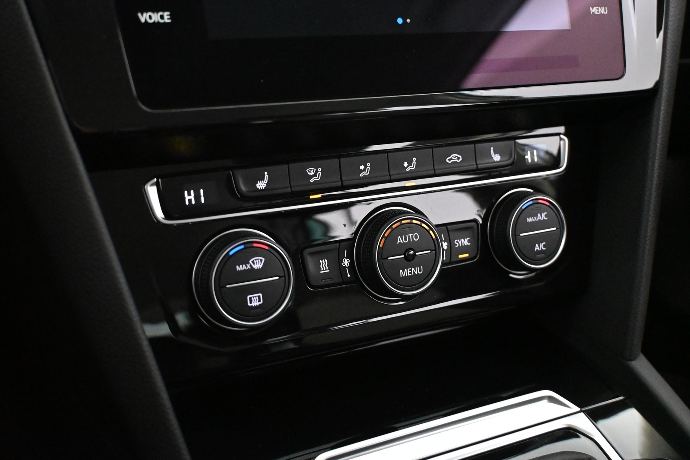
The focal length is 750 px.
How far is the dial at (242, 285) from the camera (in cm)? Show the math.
Opposite edges: (192, 279), (293, 279)
Physical size ≈ 4.2 cm
Size in the image = 293 − 192 = 101 px
Depth = focal length × physical size / size in the image = 750 × 4.2 / 101 = 31.2 cm
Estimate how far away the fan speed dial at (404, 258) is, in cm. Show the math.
Opposite edges: (398, 207), (398, 299)
Physical size ≈ 4.3 cm
Size in the image = 299 − 207 = 92 px
Depth = focal length × physical size / size in the image = 750 × 4.3 / 92 = 35.1 cm
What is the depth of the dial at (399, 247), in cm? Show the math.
Opposite edges: (397, 206), (397, 299)
Physical size ≈ 4.3 cm
Size in the image = 299 − 206 = 93 px
Depth = focal length × physical size / size in the image = 750 × 4.3 / 93 = 34.7 cm
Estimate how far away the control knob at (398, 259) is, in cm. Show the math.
Opposite edges: (397, 206), (397, 300)
Physical size ≈ 4.3 cm
Size in the image = 300 − 206 = 94 px
Depth = focal length × physical size / size in the image = 750 × 4.3 / 94 = 34.3 cm
